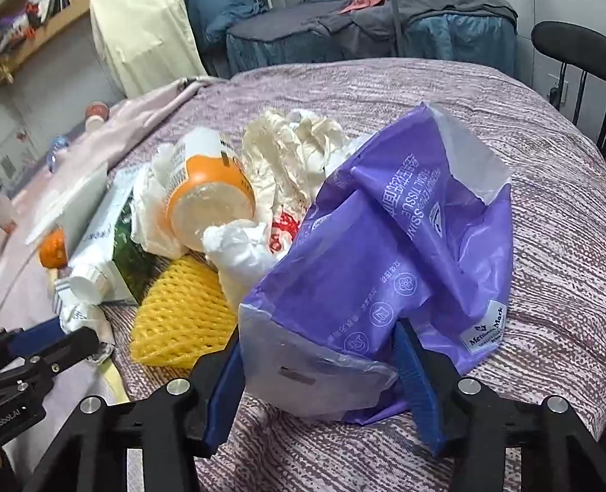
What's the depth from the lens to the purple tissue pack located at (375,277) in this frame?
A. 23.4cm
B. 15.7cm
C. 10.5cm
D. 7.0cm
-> C. 10.5cm
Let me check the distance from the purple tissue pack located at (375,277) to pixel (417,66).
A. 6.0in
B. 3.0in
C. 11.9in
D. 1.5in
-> C. 11.9in
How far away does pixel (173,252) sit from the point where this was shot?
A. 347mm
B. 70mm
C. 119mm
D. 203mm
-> D. 203mm
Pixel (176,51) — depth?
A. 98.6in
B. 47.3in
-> B. 47.3in
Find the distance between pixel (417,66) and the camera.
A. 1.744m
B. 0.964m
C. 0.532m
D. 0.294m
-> D. 0.294m
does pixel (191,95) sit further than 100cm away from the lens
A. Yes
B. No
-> B. No
